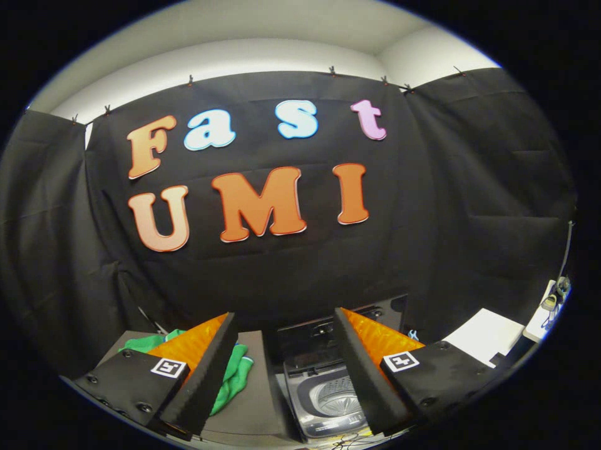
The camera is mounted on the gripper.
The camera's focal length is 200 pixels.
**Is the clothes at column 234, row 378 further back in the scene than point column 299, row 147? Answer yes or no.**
No.

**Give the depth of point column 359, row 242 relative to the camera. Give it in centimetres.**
Approximately 98.1 cm.

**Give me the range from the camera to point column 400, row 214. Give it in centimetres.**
Approximately 101.1 cm.

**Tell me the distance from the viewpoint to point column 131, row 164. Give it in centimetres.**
Approximately 69.7 cm.

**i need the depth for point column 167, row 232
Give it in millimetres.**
Approximately 791 mm.

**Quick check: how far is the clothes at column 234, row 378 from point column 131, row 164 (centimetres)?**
Approximately 106.1 cm.

